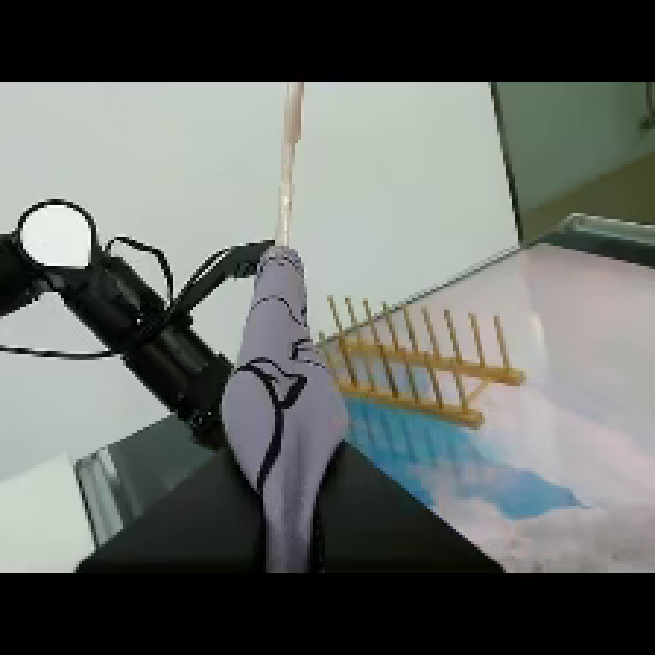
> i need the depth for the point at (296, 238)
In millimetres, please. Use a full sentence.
The camera sees the point at (296, 238) at a depth of 1187mm.
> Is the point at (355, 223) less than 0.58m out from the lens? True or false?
false
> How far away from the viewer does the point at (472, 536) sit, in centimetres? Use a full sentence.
The camera is separated from the point at (472, 536) by 71.8cm.
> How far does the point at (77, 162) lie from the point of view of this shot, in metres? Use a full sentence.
The point at (77, 162) is at a depth of 0.999m.
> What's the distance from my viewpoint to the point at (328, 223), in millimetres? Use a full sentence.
Relative to the camera, the point at (328, 223) sits at a depth of 1202mm.
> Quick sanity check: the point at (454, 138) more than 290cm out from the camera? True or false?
false
